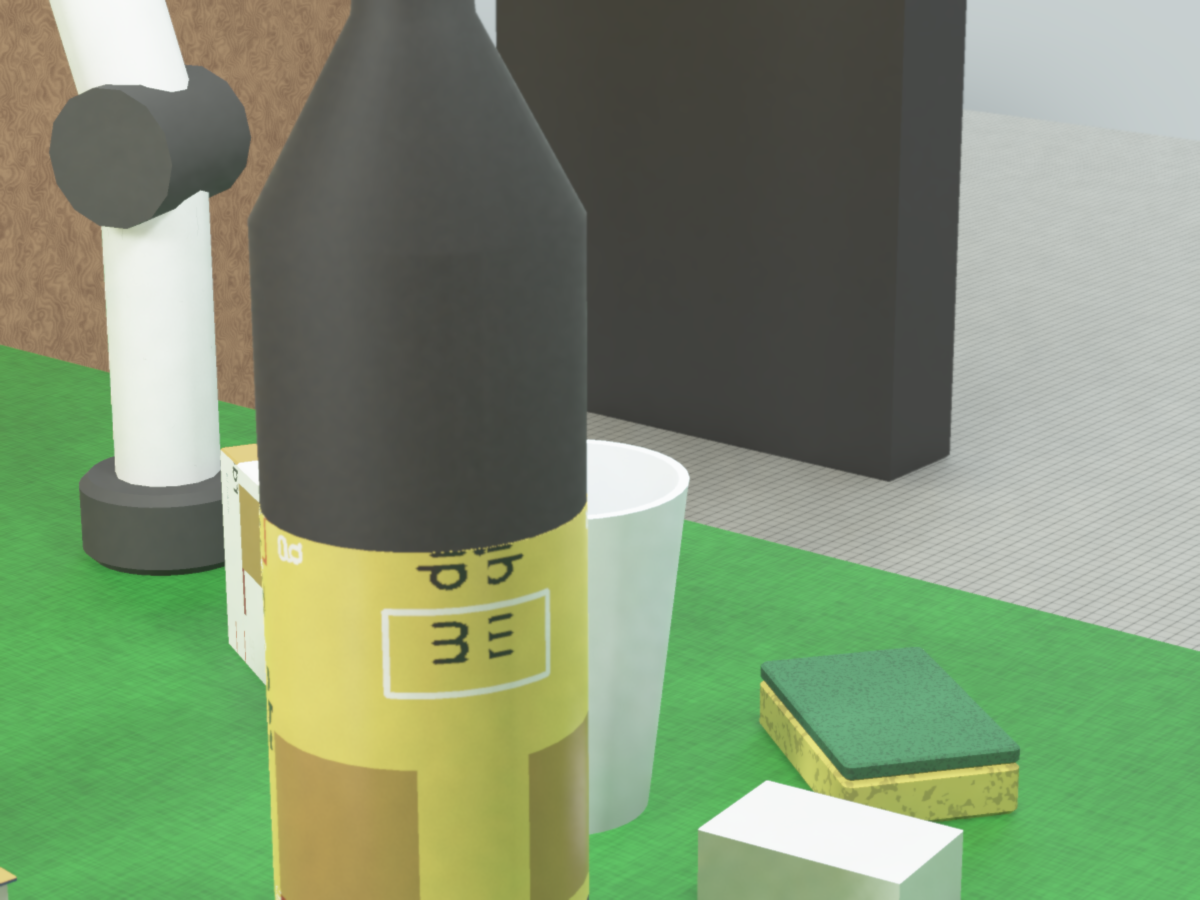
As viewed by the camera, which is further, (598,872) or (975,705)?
(975,705)

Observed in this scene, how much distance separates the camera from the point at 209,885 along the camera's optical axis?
2.838 ft

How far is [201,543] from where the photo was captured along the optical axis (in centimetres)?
113.2

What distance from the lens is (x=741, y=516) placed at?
3.363 m

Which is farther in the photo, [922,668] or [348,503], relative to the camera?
[922,668]

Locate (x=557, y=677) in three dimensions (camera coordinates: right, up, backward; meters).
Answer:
(-0.011, -0.060, -0.728)

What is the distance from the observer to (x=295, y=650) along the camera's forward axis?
28.41 inches

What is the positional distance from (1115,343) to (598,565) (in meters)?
3.363

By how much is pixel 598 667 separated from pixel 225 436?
1.600ft

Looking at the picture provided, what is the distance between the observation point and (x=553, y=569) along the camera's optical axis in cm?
71.8

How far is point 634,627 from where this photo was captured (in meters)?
0.877

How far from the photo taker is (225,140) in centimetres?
111.5

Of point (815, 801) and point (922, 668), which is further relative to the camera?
point (922, 668)

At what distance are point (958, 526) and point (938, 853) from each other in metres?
2.515

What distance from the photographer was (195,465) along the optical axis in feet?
3.738

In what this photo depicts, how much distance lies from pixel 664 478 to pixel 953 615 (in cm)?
22.3

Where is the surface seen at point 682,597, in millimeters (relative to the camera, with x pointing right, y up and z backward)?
(33, -59, -1111)
